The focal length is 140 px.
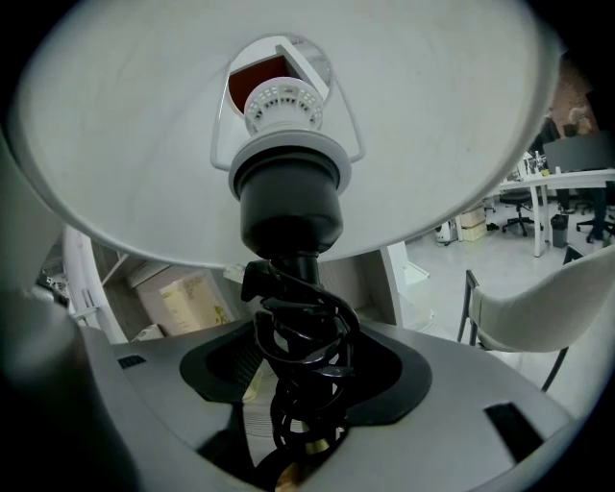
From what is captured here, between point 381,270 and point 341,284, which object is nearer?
point 381,270

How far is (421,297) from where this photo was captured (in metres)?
0.602

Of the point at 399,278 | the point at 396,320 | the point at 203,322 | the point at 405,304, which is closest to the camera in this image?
the point at 203,322

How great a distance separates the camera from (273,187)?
0.232ft

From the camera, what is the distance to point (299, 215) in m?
0.070

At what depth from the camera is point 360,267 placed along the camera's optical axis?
0.328 m

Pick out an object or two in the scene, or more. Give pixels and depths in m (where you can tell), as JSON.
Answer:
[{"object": "stiff stem", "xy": [294, 261], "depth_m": 0.080}, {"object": "wide shade", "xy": [404, 125]}]

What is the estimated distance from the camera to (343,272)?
0.334 metres

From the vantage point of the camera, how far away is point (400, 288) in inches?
13.05

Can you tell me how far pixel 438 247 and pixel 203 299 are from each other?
2.791 m

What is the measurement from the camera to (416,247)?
221.8 centimetres

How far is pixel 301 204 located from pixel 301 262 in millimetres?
32

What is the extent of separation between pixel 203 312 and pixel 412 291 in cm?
79.3

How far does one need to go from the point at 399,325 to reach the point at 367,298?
13.4 centimetres

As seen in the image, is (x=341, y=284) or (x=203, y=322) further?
(x=341, y=284)

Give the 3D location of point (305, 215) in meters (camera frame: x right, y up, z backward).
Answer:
(-0.001, 0.014, -0.071)

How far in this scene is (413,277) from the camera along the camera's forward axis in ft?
2.088

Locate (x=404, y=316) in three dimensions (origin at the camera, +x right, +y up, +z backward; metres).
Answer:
(0.191, -0.143, -0.240)
